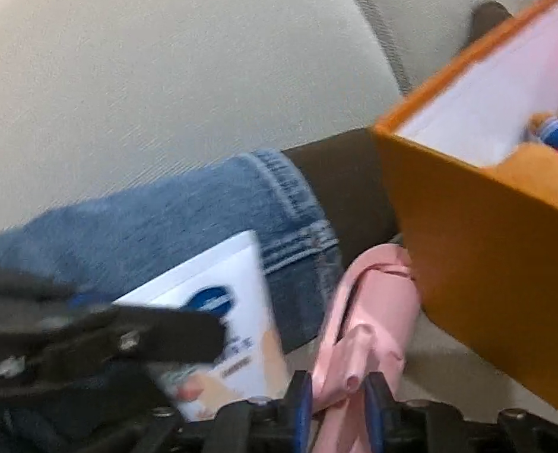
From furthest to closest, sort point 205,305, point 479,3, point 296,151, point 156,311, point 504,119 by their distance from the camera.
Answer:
point 479,3, point 296,151, point 504,119, point 205,305, point 156,311

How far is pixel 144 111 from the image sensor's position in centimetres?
28.9

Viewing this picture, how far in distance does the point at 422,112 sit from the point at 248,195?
10.6 cm

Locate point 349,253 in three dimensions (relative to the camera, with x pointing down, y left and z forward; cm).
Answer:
(1.4, -3.8, 23.6)

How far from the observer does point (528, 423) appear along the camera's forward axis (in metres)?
0.07

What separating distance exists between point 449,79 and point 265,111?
0.18 metres

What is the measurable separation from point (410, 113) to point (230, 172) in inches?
4.73

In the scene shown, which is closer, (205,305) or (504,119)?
(205,305)

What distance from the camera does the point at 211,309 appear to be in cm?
15.6

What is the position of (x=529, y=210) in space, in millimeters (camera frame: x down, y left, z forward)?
(-5, -61, 97)

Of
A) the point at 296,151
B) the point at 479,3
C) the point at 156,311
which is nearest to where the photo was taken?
the point at 156,311

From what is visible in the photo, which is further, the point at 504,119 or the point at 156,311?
the point at 504,119

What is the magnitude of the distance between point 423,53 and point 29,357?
355mm

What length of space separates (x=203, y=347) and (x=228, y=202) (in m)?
0.10

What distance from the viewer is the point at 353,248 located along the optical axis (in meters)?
0.24

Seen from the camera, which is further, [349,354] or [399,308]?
[399,308]

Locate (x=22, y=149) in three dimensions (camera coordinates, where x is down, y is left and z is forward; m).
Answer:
(-0.058, 0.181, 0.271)

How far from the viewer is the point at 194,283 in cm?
15.4

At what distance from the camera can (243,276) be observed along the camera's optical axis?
16.1 cm

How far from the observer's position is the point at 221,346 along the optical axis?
5.84 inches

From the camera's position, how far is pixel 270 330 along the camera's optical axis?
167mm

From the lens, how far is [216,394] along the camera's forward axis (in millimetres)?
156

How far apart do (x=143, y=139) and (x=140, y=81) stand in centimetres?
4.1
